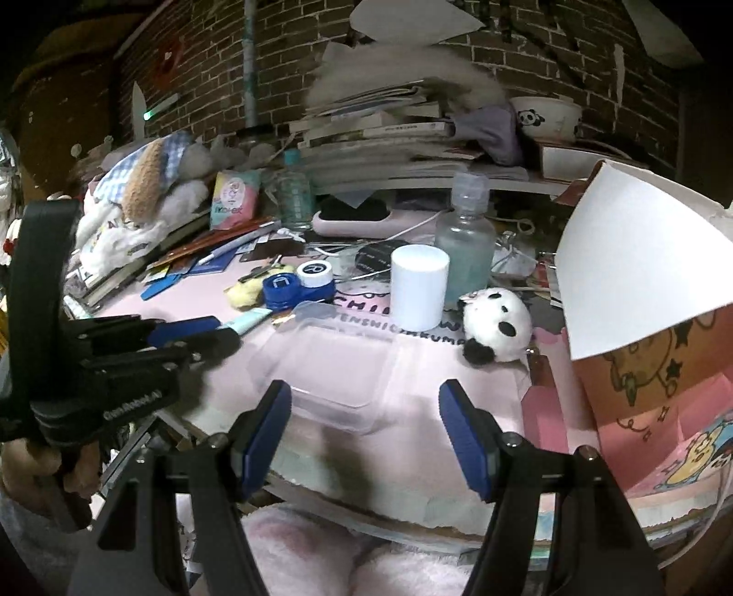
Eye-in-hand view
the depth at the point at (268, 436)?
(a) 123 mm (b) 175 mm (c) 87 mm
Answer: c
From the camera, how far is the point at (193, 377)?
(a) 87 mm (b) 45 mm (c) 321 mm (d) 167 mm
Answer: d
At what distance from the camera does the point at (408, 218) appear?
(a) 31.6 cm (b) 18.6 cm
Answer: a
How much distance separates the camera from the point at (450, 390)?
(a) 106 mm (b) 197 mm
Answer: a
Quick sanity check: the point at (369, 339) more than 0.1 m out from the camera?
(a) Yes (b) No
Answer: a
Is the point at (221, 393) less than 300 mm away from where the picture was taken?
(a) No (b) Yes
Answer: b
